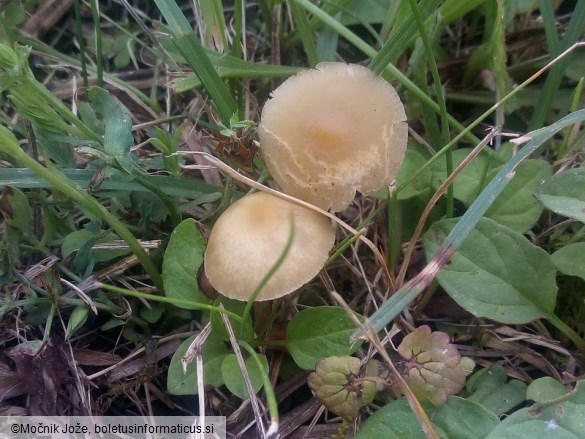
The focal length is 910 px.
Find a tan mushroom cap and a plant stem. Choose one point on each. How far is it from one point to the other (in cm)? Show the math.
Tan mushroom cap: at (332, 135), depth ≈ 20.5 cm
Plant stem: at (92, 207), depth ≈ 20.6 cm
Gap in the image plane ≈ 5.7 cm
Depth gap = 20.6 − 20.5 = 0.1 cm
Total distance = √(gap in the image plane² + depth gap²) = √(5.7² + 0.1²) = 5.7 cm
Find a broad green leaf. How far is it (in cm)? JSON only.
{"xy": [496, 273], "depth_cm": 21.6}
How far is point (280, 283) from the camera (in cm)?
19.5
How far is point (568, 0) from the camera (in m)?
0.266
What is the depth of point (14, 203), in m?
0.216
